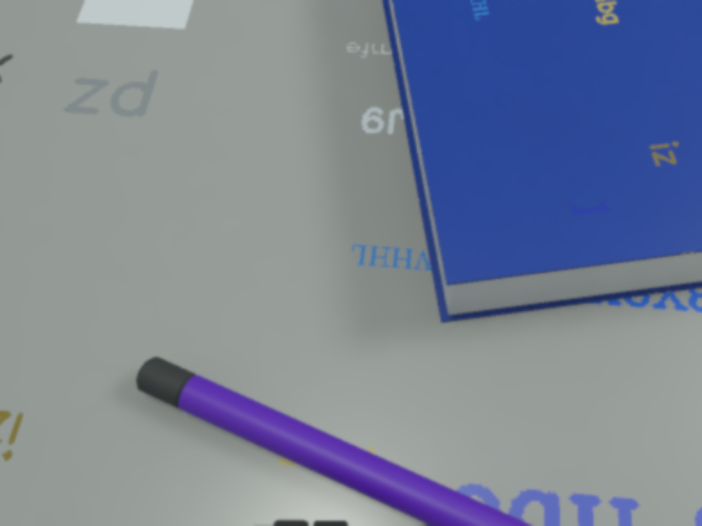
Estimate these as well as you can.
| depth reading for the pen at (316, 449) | 140 mm |
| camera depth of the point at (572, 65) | 163 mm |
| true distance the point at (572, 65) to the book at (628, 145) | 26 mm |
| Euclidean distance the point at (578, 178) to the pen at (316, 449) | 82 mm |
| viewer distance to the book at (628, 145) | 151 mm |
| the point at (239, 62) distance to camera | 199 mm |
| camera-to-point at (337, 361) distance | 157 mm |
